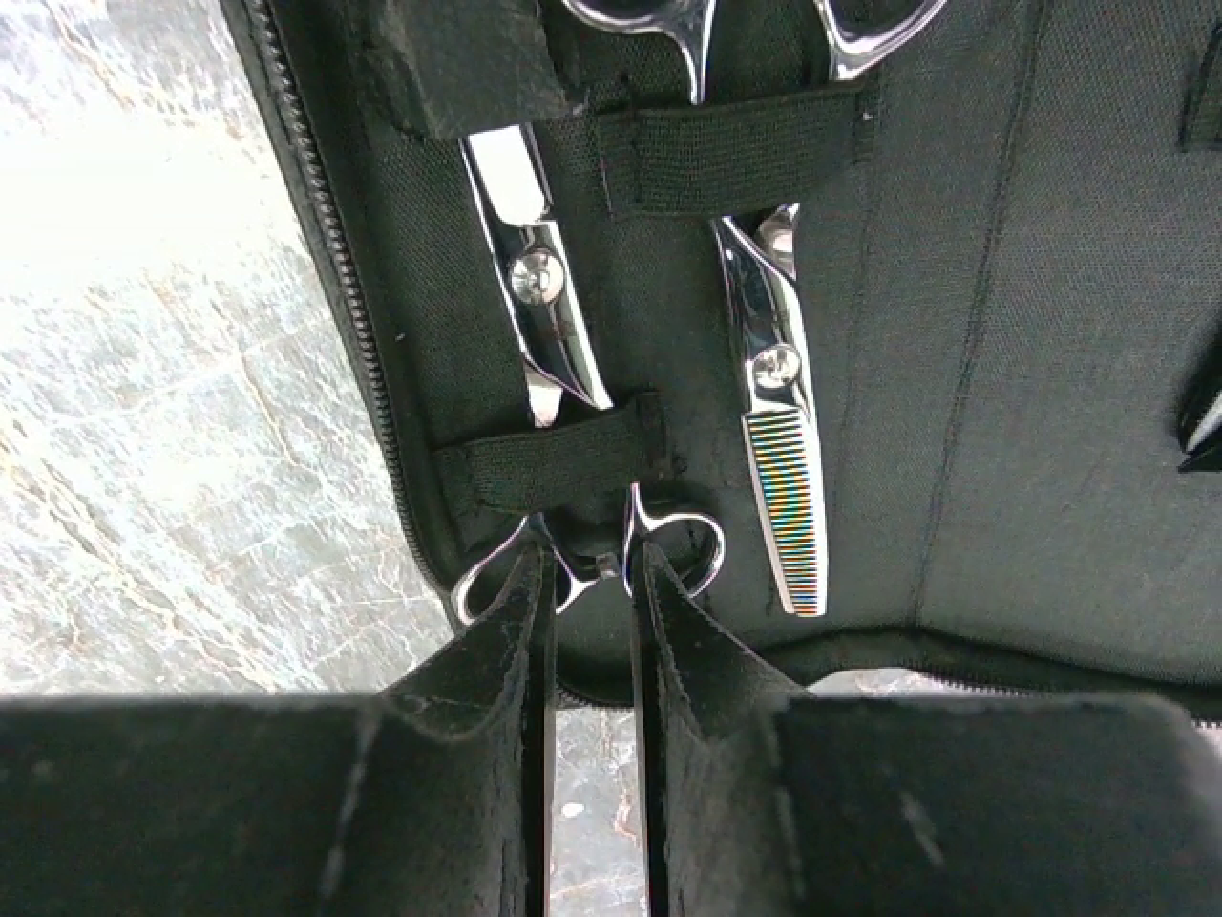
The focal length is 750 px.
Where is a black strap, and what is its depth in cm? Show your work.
Location: (711, 161)
Opposite edges: (604, 172), (859, 139)
Apparent size = √((859 - 604)² + (172 - 139)²) = 257 px
True size ≈ 3.8 cm
Distance = focal length × true size / apparent size = 750 × 3.8 / 257 = 11.1 cm
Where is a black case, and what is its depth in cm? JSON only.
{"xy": [1007, 191], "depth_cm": 11.9}
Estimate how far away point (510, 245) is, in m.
0.111
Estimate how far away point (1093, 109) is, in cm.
11.2
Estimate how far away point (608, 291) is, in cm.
12.0
